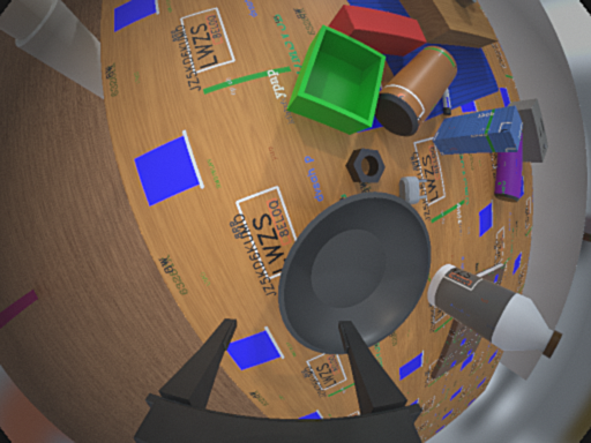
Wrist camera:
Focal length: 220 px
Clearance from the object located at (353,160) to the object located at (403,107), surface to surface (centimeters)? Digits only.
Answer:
3.2
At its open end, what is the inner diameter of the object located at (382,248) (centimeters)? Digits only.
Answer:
15.6
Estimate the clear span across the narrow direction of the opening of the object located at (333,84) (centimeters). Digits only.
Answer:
5.8
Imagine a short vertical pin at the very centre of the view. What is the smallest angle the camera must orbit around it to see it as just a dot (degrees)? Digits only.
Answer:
17
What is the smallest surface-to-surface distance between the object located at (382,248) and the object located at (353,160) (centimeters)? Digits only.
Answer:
2.0
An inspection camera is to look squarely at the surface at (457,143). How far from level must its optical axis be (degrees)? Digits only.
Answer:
0
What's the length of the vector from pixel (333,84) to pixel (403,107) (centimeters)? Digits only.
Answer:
7.2
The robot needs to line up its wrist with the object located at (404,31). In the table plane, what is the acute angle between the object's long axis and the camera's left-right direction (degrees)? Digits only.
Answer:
14
